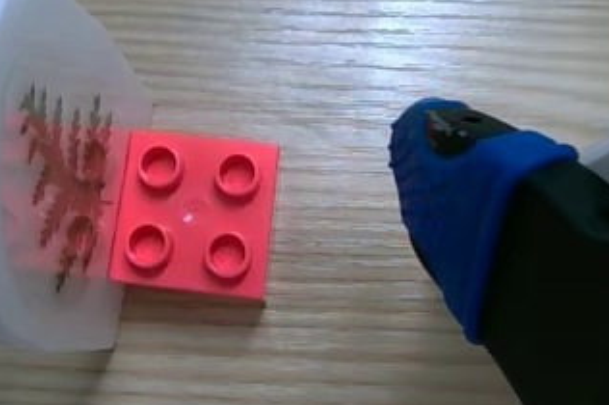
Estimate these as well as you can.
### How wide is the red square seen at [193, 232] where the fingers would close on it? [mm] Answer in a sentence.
The real width of the red square seen at [193, 232] is roughly 32 millimeters.

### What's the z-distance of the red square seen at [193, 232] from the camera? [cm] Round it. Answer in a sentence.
Measured from the camera, the red square seen at [193, 232] is 16 centimeters away.

